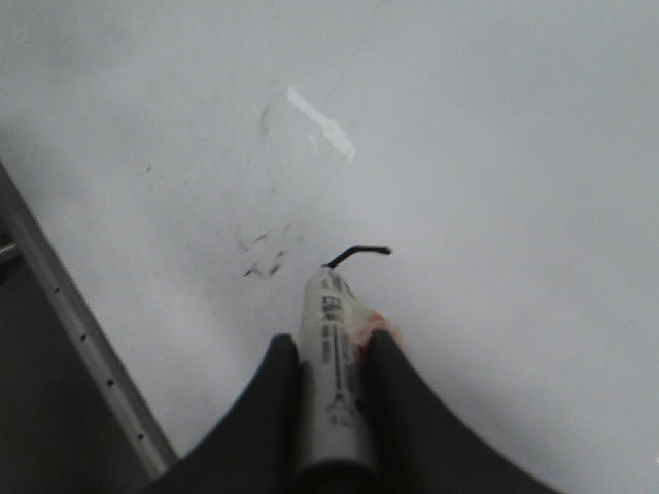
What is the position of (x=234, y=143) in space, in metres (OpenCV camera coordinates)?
(-0.044, -0.041, 0.223)

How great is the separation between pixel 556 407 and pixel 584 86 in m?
0.101

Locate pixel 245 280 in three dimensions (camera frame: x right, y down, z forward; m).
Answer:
(-0.038, 0.019, 0.218)

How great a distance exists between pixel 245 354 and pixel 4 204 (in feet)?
0.620

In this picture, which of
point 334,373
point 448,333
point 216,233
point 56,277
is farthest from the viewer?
point 56,277

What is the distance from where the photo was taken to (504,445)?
167 mm

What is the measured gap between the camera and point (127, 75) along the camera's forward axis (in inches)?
10.06

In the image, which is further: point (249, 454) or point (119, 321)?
point (119, 321)

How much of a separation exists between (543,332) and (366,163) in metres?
0.086

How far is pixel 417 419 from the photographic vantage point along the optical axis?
78mm

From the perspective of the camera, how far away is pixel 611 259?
6.07 inches

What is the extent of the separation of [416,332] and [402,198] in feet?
0.162

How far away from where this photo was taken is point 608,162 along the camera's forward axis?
0.155 m

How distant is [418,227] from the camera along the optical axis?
0.597 feet

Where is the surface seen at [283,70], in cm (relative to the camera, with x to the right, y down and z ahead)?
(-2.1, -6.9, 21.1)

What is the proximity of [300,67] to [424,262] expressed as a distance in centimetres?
9.5

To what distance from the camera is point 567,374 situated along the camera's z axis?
15.9cm

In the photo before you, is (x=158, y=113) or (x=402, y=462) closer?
(x=402, y=462)

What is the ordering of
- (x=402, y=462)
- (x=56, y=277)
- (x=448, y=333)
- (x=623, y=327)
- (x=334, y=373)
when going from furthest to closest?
(x=56, y=277) > (x=448, y=333) > (x=623, y=327) > (x=334, y=373) > (x=402, y=462)

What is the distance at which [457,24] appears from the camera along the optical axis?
0.583ft

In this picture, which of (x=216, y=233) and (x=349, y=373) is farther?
(x=216, y=233)

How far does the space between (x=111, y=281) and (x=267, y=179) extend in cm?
10.6

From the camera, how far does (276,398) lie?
0.278 ft
